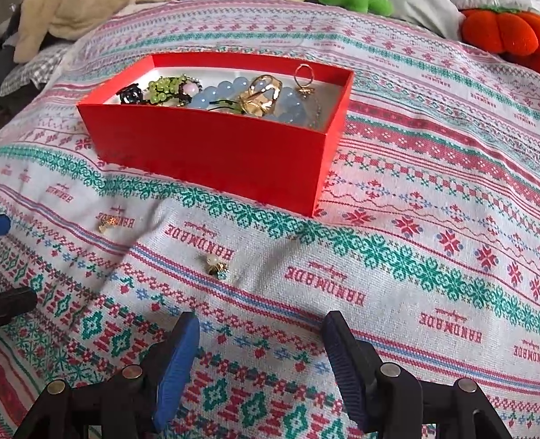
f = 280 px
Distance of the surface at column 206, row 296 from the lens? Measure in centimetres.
Roughly 12.9 cm from the viewpoint.
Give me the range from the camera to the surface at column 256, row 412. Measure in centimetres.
I'd say 8.8 cm.
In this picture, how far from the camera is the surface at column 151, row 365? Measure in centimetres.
The depth is 7.3 cm.
